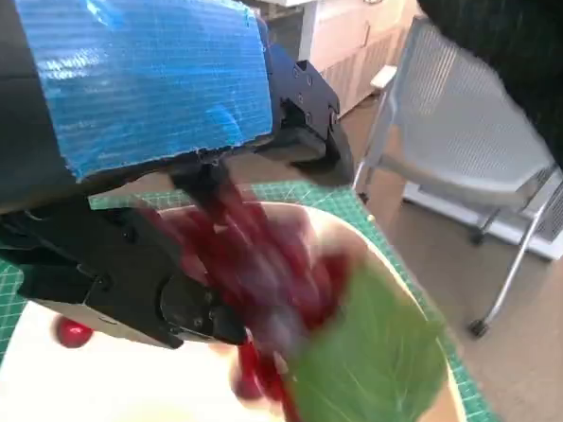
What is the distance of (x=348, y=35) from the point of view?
167.3 centimetres

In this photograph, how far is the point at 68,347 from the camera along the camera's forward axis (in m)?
0.21

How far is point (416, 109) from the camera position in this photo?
0.91 m

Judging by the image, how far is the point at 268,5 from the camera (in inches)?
49.99

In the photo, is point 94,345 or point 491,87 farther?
point 491,87

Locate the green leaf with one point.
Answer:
(370, 367)

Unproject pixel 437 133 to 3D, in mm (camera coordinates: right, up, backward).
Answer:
(387, 191, -923)

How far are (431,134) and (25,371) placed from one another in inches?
37.10

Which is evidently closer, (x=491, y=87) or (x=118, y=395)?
(x=118, y=395)

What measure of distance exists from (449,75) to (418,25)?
13.0cm

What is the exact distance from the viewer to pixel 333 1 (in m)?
1.42

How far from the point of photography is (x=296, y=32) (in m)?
1.40

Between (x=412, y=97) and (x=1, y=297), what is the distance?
88.3 cm

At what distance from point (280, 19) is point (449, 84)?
785 millimetres

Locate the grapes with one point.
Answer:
(262, 272)

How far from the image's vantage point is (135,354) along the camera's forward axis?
0.815 feet

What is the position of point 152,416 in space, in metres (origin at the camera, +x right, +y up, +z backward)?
(-0.078, -0.125, -0.221)

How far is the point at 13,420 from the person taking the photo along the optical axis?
0.17 m
